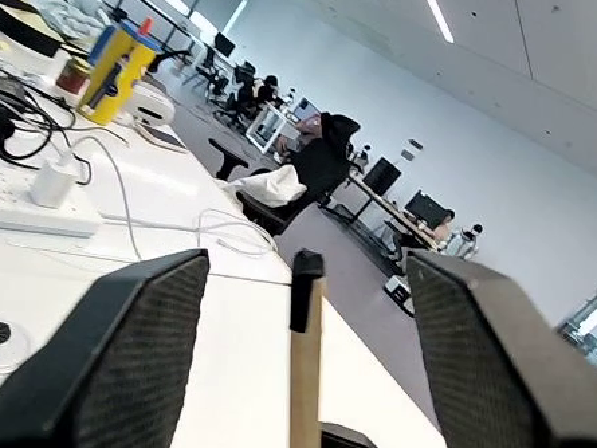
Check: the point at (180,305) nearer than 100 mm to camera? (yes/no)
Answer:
Yes.
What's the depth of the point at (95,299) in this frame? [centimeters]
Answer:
It's about 6.8 cm away.
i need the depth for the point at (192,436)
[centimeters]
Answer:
The depth is 36.5 cm.
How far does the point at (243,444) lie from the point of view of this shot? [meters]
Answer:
0.394 m, roughly.
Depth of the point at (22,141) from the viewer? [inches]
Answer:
Roughly 24.2 in from the viewpoint.
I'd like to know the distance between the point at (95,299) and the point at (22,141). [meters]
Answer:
roughly 0.677 m
